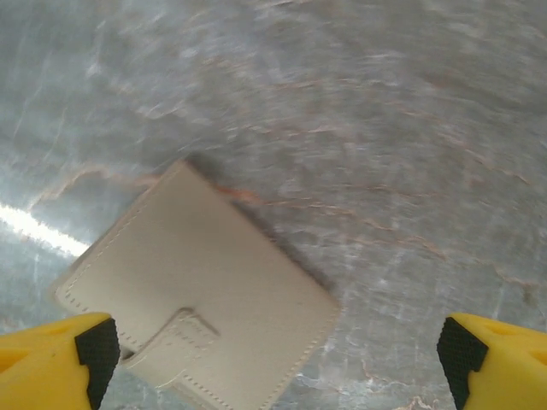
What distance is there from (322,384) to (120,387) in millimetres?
104

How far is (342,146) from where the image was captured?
164mm

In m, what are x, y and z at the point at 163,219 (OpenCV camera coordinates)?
(-0.046, 0.007, 0.136)

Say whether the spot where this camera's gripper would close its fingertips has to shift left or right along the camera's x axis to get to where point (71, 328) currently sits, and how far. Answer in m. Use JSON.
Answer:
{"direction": "left", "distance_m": 0.049}

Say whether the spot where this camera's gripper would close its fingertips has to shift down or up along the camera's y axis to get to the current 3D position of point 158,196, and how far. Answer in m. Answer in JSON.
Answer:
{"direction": "up", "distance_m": 0.038}

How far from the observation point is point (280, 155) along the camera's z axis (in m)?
0.16

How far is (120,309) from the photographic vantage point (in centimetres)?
13.3

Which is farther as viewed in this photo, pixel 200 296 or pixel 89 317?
pixel 200 296

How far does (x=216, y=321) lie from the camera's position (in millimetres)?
143

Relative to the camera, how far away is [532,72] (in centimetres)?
17.7

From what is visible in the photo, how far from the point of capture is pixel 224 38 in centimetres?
14.6

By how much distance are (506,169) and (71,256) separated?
226mm

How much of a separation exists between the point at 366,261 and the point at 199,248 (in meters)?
0.09

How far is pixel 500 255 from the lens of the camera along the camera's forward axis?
0.627ft

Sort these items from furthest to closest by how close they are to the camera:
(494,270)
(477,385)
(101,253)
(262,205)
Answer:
(494,270), (262,205), (101,253), (477,385)

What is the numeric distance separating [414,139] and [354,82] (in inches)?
1.71

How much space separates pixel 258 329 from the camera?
0.488 feet

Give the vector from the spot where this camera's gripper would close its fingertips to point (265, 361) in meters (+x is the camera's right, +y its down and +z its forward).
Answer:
(-0.006, 0.037, 0.057)

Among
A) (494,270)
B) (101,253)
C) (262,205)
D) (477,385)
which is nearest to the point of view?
(477,385)

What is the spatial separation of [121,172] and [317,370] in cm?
14.2

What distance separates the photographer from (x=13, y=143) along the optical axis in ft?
0.45

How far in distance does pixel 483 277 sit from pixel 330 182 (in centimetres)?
11.0

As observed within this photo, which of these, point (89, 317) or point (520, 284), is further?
point (520, 284)

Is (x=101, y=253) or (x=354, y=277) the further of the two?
(x=354, y=277)

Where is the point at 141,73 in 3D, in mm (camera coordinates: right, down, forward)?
(-58, -55, 142)

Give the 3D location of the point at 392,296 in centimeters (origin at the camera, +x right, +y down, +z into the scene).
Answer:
(6.3, 5.2, 18.2)

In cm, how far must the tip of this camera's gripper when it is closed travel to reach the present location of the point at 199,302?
5.8
